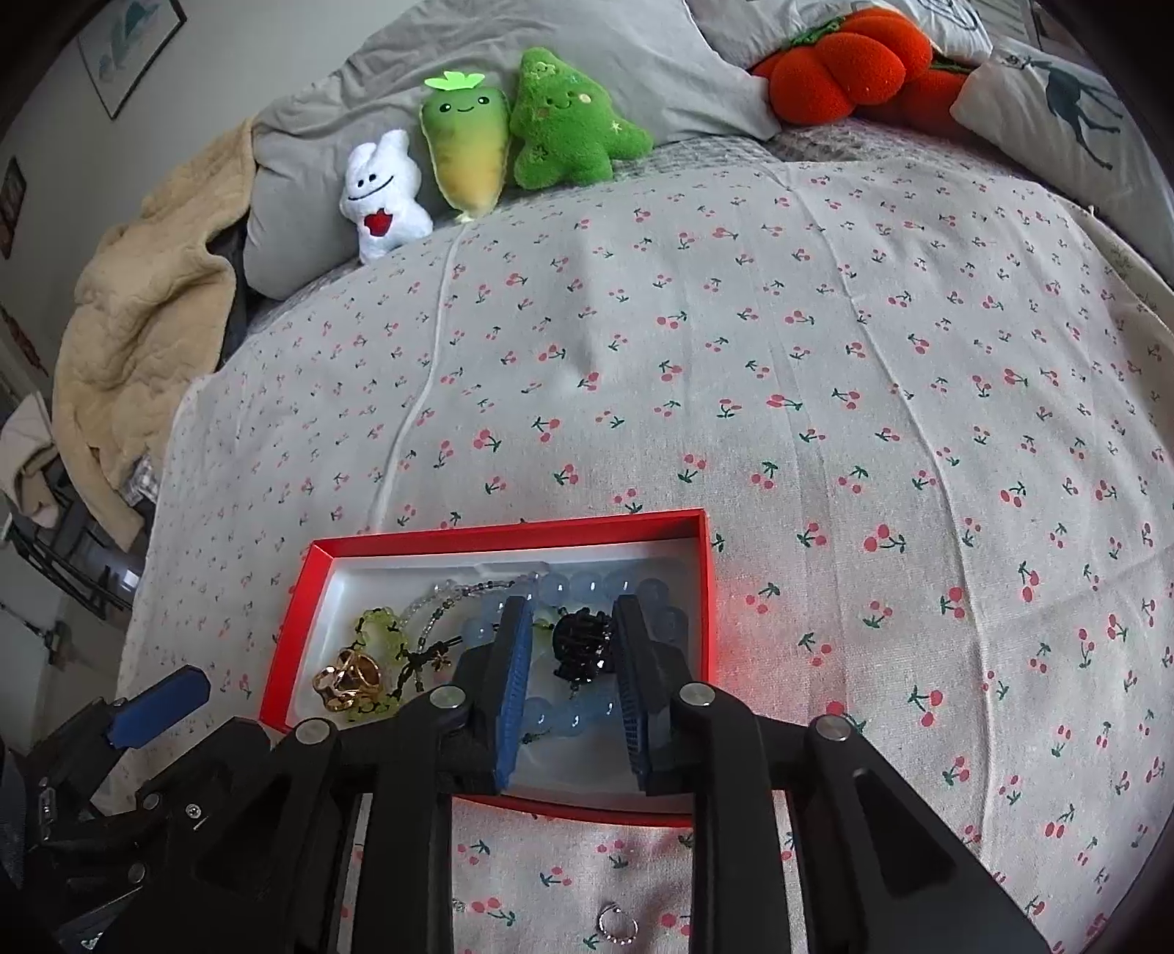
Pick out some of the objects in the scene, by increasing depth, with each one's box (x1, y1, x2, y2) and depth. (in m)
1. red and white box: [260, 509, 715, 826]; 0.119 m
2. green star plush toy: [510, 47, 652, 189]; 0.383 m
3. green carrot plush toy: [420, 70, 510, 222]; 0.389 m
4. white plush toy: [339, 129, 433, 265]; 0.444 m

